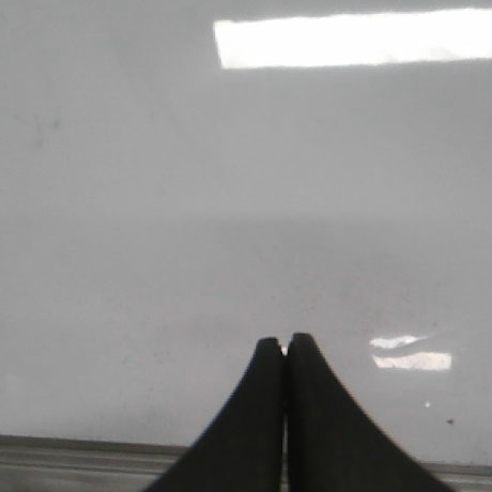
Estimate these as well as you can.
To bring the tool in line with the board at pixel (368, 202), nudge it right.
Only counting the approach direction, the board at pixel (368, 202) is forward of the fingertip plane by 0.085 m.
